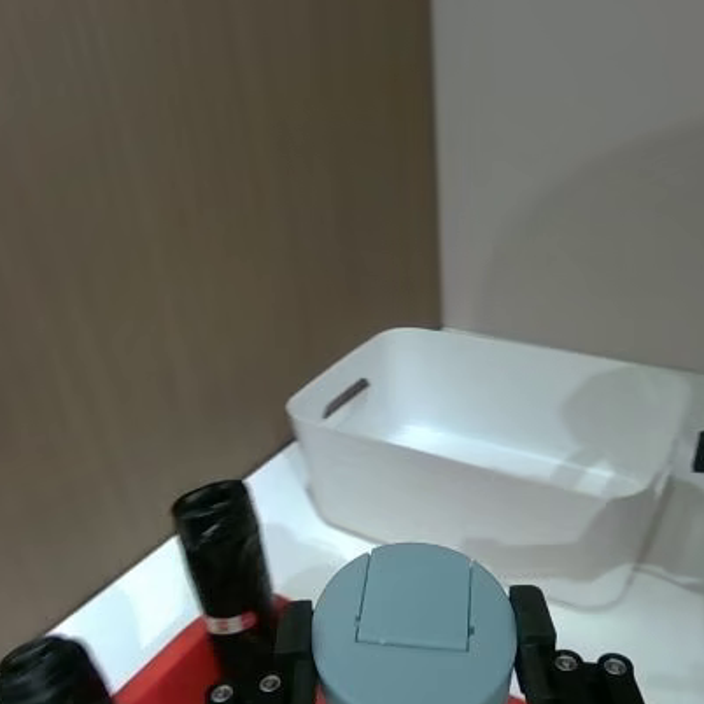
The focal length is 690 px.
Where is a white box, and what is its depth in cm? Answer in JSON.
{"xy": [519, 456], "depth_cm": 68.9}
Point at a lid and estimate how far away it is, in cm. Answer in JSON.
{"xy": [414, 622], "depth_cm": 16.9}
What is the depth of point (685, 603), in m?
0.503
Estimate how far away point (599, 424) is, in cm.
63.7
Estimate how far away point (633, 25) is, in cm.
69.0
